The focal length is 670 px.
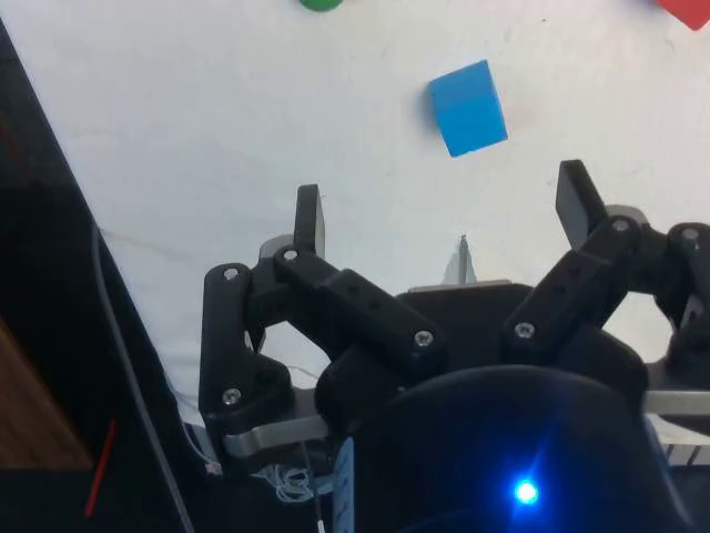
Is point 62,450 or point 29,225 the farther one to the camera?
point 29,225

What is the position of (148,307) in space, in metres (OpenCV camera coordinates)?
(-0.246, 0.033, 0.797)

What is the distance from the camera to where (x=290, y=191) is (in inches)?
26.30

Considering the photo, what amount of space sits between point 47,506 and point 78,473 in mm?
67

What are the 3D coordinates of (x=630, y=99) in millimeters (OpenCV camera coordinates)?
(237, -155, 590)

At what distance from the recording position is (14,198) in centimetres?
159.7

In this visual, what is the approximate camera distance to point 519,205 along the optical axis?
26.65 inches

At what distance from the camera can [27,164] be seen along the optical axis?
62.80 inches

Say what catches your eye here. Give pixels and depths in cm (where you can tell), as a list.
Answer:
- blue cube (468, 109): 53.9 cm
- green ball (320, 3)

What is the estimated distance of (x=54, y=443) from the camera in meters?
1.080

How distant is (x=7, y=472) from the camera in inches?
44.67

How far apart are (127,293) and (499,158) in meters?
0.466

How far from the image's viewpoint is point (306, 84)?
58.4cm

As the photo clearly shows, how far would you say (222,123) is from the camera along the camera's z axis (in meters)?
0.614

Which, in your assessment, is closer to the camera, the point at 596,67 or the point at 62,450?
the point at 596,67

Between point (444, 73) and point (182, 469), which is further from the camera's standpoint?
point (182, 469)

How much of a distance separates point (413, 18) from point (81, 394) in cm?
90.9

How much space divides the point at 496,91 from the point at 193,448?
29.09 inches
